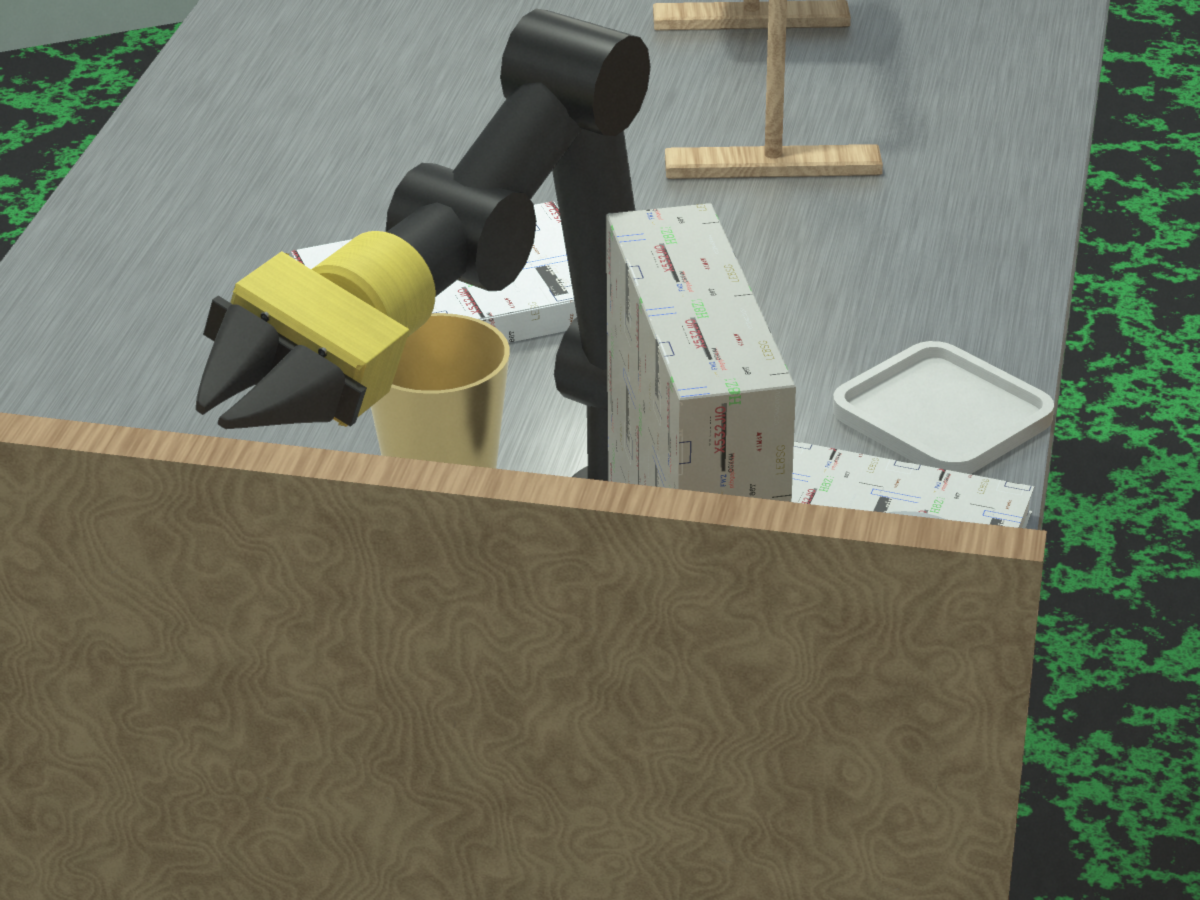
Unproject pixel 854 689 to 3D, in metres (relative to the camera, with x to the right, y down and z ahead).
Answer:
(0.101, 0.095, 1.086)

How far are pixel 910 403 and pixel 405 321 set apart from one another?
1.676 feet

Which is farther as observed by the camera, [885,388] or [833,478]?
[885,388]

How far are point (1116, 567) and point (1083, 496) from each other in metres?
0.14

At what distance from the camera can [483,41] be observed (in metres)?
2.22

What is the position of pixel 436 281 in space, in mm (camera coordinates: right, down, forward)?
(-83, -86, 1395)

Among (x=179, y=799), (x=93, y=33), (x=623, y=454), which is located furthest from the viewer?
(x=93, y=33)

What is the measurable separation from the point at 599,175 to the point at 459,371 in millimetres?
250

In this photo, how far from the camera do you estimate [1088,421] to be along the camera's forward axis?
10.661 feet

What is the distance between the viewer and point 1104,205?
12.059 feet

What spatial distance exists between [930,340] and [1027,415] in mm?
109

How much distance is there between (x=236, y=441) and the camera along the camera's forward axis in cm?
110.4

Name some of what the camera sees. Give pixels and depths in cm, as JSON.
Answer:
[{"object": "tray", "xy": [943, 407], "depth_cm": 177.1}]

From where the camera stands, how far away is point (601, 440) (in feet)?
5.27

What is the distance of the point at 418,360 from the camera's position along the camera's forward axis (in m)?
1.68

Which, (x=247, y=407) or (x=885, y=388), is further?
(x=885, y=388)

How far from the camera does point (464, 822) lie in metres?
1.17

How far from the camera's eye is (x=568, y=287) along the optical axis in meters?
1.86
